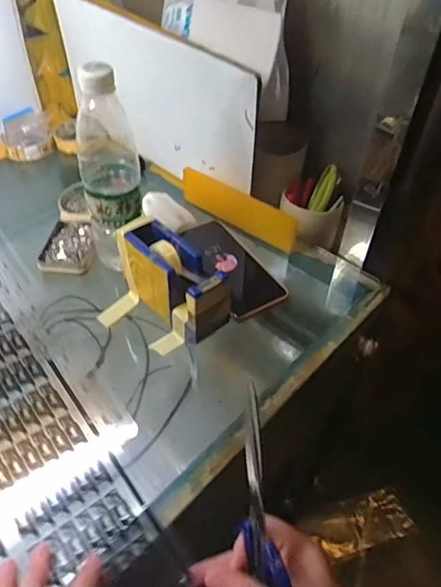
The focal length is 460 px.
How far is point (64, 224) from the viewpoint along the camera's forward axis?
23.79 inches

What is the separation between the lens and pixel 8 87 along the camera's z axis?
780 mm

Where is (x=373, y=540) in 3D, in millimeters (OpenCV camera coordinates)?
(368, 592, 1104)

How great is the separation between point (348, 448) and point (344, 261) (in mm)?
797

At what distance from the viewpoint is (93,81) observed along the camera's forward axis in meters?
0.418

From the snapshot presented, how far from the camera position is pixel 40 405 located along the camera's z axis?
0.431m

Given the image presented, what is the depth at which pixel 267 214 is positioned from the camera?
58.8cm

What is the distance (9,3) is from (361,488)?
50.83 inches

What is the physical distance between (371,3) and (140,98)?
0.332 metres

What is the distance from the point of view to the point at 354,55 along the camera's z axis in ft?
1.788

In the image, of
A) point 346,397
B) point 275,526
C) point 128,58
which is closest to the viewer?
point 275,526

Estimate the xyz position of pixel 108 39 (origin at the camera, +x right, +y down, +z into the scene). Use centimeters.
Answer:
(-15.7, -35.7, 64.6)

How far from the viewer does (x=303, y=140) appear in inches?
25.65

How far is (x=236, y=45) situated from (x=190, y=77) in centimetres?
8.2

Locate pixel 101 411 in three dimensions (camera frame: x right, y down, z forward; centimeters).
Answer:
(-14.6, 14.5, 56.8)

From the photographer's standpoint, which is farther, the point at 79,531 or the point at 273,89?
the point at 273,89

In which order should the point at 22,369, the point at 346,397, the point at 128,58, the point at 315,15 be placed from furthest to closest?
the point at 346,397 → the point at 128,58 → the point at 315,15 → the point at 22,369

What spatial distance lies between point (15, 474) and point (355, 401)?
3.133 feet

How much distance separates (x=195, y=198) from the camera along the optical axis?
2.152 ft

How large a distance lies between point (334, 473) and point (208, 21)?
3.553ft

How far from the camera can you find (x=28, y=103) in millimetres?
795

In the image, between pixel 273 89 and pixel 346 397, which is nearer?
pixel 273 89

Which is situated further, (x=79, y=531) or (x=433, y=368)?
(x=433, y=368)
